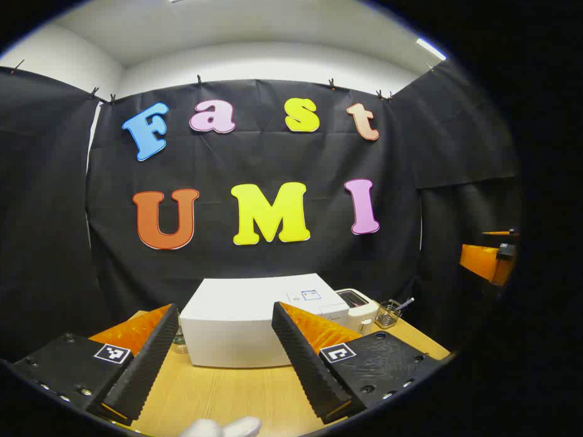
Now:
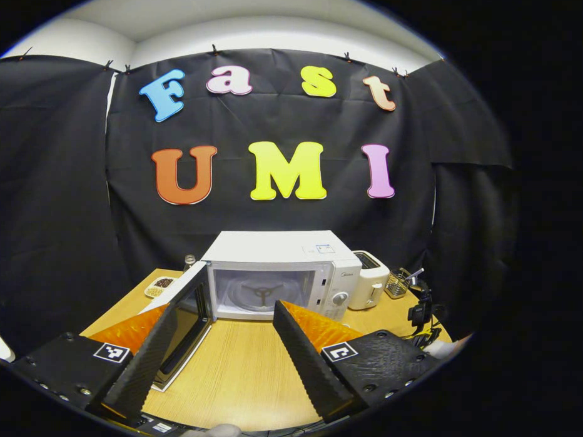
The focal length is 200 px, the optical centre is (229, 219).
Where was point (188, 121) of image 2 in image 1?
[170, 161]
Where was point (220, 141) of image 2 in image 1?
[202, 184]
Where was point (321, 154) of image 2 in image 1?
[304, 194]
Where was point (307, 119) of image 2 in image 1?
[290, 158]
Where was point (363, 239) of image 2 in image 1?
[349, 276]
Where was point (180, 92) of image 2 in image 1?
[163, 128]
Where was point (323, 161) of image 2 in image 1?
[306, 202]
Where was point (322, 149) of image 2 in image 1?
[305, 189]
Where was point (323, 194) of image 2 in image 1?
[306, 236]
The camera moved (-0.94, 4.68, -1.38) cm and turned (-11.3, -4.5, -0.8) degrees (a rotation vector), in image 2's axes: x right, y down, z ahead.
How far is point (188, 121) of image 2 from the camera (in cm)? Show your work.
In image 1: (170, 161)
Lens distortion: too large to triangulate
Estimated depth ≈ 78.6 cm
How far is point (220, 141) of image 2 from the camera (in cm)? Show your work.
In image 1: (202, 184)
Lens distortion: too large to triangulate
Estimated depth ≈ 79.9 cm
